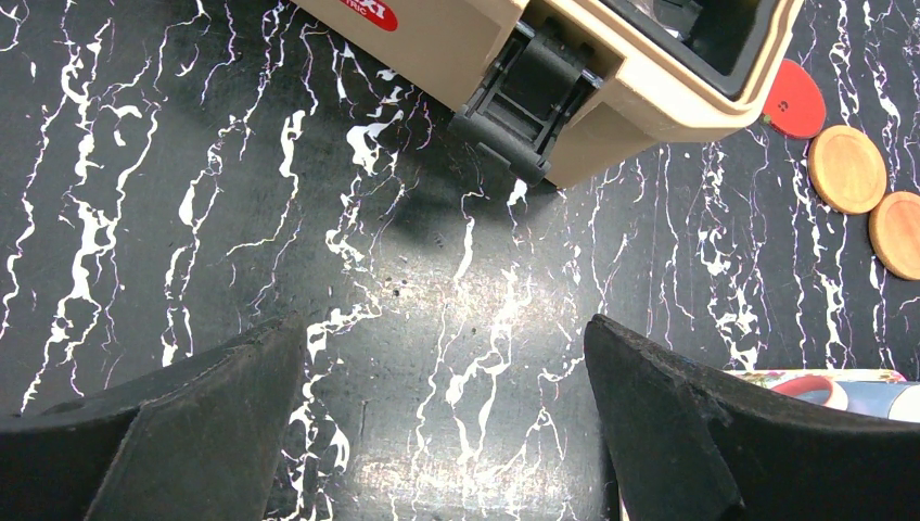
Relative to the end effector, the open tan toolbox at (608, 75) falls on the right.
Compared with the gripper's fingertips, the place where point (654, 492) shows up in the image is lower.
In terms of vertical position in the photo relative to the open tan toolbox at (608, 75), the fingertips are further down.
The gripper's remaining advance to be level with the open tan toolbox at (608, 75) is 12.7 centimeters.
